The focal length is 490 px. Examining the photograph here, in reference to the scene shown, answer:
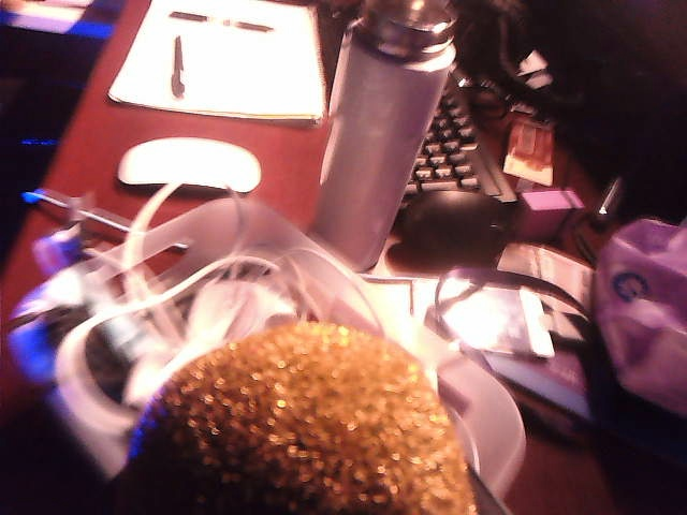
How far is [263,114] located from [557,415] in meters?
0.395

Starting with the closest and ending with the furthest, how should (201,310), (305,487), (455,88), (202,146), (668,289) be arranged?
(305,487) → (201,310) → (668,289) → (202,146) → (455,88)

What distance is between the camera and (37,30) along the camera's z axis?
0.893 meters

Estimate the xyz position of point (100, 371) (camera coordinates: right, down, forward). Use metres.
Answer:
(-0.112, 0.052, 0.221)

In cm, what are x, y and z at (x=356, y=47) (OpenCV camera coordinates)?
(0.4, -12.0, 28.1)

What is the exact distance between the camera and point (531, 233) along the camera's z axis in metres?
0.452

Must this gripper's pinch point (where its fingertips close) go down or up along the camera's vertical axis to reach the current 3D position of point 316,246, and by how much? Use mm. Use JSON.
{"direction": "up", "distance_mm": 43}

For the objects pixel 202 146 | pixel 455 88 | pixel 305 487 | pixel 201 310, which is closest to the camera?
pixel 305 487

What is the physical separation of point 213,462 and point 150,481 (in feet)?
0.033

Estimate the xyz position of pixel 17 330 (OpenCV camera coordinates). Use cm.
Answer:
(-14.8, 3.4, 21.9)

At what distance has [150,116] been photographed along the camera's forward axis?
0.488 metres

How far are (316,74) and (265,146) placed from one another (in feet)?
0.521

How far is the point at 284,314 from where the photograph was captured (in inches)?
11.11

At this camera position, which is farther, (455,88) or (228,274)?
(455,88)

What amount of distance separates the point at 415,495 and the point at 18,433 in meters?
0.283

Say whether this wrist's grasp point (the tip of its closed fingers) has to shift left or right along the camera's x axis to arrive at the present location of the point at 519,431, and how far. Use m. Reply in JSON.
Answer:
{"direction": "right", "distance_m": 0.088}

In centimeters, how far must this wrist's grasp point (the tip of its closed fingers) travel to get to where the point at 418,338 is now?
17.9

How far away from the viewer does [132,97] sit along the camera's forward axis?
500 mm

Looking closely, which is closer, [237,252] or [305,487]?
[305,487]

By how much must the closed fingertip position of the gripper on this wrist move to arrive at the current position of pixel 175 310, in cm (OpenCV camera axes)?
(-8.3, -0.8, 16.2)

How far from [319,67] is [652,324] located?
468 millimetres

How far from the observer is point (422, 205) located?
15.97 inches

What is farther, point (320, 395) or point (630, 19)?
point (630, 19)

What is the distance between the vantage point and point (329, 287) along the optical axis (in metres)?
0.296

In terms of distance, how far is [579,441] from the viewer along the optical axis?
0.324 metres

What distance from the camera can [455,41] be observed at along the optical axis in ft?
2.061
